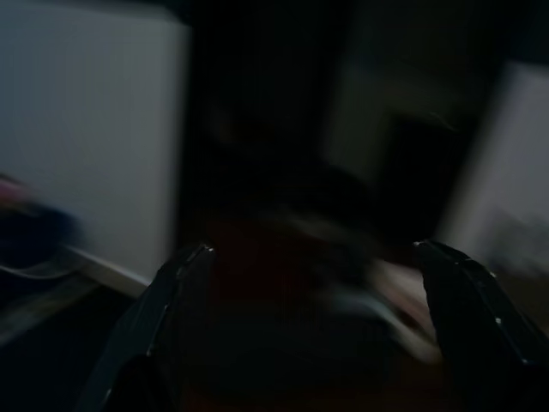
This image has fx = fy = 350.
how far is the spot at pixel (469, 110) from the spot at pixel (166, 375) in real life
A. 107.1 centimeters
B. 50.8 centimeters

A. 107.1 centimeters

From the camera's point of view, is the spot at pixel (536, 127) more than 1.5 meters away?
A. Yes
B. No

B. No

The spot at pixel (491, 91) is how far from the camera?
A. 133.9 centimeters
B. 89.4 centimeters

B. 89.4 centimeters

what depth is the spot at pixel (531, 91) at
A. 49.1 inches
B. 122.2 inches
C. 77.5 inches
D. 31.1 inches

D. 31.1 inches

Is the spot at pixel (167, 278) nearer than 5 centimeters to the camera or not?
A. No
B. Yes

A. No

